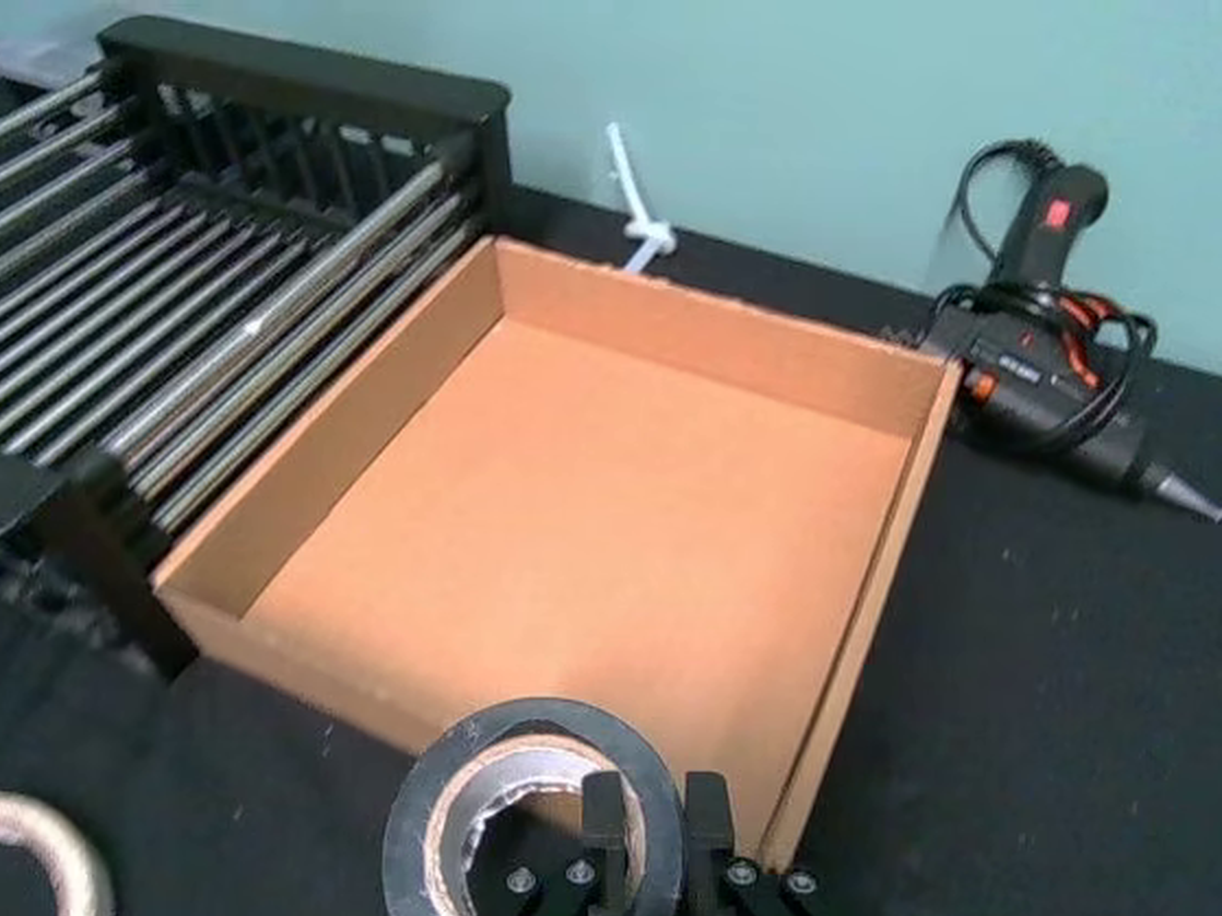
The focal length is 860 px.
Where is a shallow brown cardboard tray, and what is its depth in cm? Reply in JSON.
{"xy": [626, 492], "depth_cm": 32.3}
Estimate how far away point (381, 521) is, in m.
0.317
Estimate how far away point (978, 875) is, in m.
0.235
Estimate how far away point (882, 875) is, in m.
0.235
